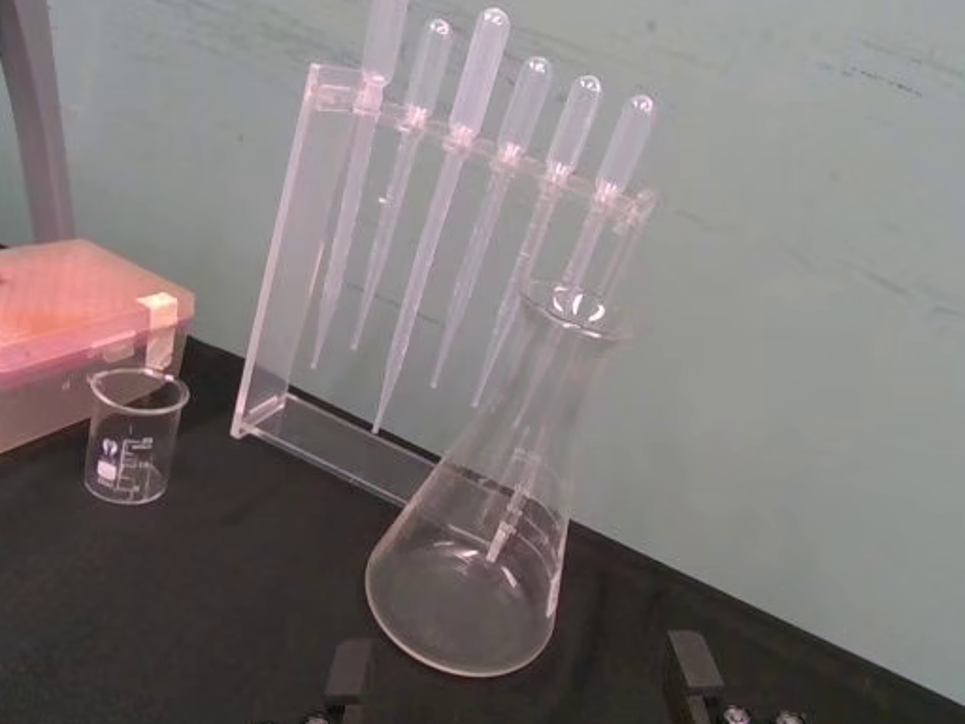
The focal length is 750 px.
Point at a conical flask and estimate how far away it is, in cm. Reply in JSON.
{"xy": [462, 577], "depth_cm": 32.6}
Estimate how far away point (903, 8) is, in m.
0.508
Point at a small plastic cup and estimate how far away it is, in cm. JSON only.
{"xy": [140, 402], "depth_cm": 32.8}
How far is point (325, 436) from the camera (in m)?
0.411
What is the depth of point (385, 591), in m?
0.312
